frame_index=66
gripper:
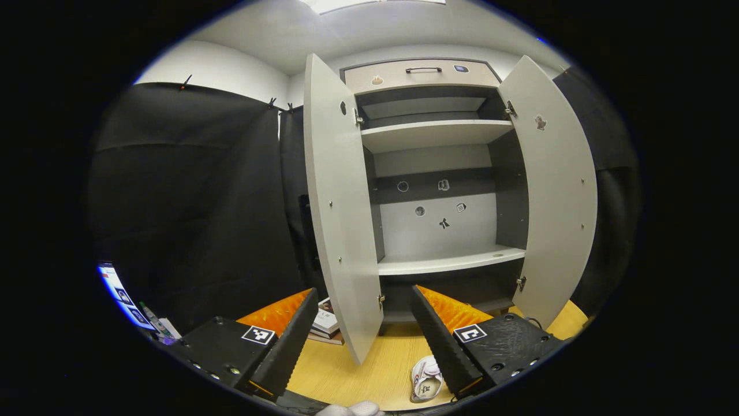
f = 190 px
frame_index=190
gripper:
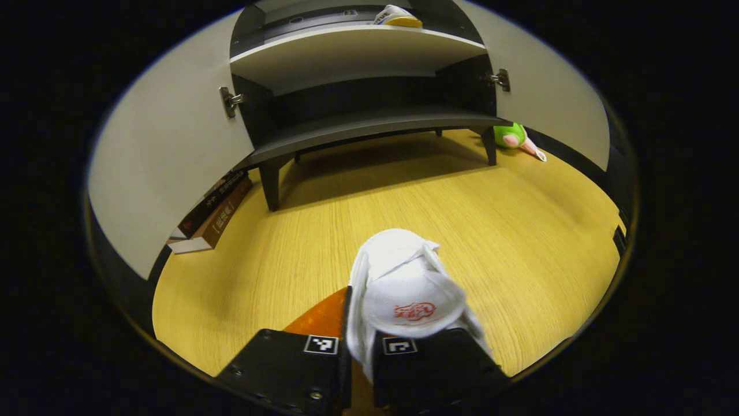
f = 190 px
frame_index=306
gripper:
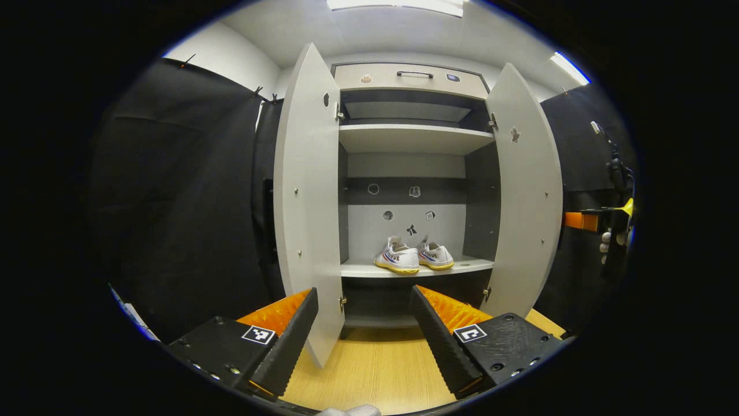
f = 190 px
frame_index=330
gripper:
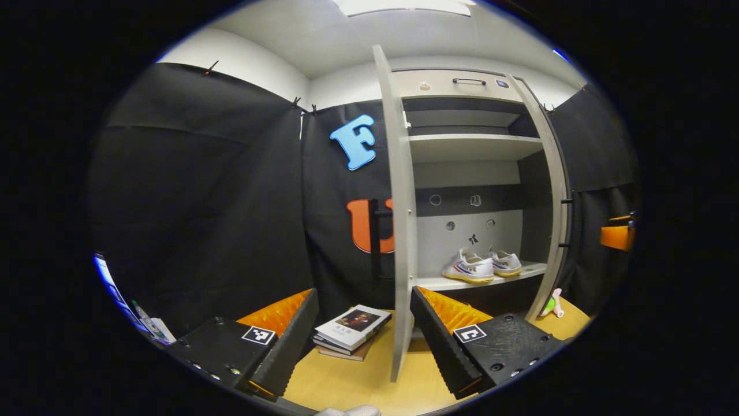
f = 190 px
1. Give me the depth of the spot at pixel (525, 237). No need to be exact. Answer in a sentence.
It's roughly 571 mm from the lens.
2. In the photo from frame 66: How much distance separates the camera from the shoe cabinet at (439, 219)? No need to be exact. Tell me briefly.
Maybe 687 mm.
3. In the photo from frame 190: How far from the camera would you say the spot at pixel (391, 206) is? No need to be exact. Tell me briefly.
Depth: 278 mm.
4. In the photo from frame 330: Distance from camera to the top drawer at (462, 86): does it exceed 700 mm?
no
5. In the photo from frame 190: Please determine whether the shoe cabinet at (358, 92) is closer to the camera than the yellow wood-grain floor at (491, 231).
no
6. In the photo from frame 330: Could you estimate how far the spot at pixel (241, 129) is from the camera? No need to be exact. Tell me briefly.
About 673 mm from the camera.
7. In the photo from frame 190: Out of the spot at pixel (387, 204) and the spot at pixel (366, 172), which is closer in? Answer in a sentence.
The spot at pixel (387, 204) is in front.
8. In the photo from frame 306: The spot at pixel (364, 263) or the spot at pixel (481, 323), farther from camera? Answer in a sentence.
It's the spot at pixel (364, 263).
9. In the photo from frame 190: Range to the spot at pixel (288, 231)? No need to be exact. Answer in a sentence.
I'd estimate 273 mm.
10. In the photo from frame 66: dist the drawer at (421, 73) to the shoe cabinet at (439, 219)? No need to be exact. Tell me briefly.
About 626 mm apart.
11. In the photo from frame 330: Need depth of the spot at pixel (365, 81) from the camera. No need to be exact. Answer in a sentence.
It's roughly 1574 mm from the lens.
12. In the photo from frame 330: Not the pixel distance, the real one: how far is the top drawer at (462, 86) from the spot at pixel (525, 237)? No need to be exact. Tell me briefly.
Around 708 mm.
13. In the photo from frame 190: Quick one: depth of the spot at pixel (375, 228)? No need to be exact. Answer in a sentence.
The camera is 247 mm from the spot at pixel (375, 228).
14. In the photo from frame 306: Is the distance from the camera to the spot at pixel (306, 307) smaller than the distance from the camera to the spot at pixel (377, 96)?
yes
